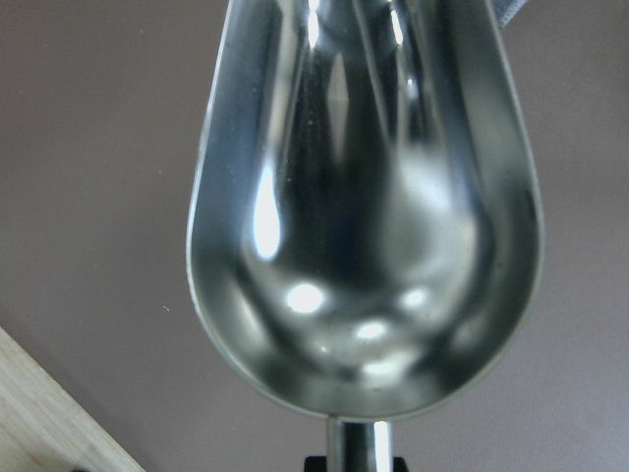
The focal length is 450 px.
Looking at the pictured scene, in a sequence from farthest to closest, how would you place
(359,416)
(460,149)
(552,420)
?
(552,420) > (460,149) > (359,416)

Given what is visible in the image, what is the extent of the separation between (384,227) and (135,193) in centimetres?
24.4

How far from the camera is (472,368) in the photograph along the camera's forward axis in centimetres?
13.2

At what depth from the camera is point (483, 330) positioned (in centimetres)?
13.1

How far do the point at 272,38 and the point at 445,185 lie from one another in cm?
6.7

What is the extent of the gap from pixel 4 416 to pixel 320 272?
299mm

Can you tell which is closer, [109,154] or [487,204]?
[487,204]

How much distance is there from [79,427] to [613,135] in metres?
0.420

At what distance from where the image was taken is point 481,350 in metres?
0.133

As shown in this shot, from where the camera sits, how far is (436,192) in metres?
0.134

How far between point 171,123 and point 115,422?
0.216 metres

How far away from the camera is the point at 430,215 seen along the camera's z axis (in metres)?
0.134

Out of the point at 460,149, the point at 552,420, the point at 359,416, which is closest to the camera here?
the point at 359,416

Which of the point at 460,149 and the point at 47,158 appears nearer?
the point at 460,149

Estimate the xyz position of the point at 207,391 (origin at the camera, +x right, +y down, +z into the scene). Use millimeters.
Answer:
(-76, 111, 320)

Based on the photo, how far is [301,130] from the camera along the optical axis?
0.445ft

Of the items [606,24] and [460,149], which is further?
[606,24]

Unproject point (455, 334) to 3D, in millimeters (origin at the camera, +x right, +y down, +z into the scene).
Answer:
(39, 28, 126)

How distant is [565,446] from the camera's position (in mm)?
312

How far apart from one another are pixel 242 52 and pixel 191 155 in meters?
0.202

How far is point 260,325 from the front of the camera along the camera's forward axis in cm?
12.4

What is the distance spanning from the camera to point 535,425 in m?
0.313

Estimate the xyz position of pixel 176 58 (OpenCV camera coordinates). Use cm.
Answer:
(-10.0, -12.7, 32.7)
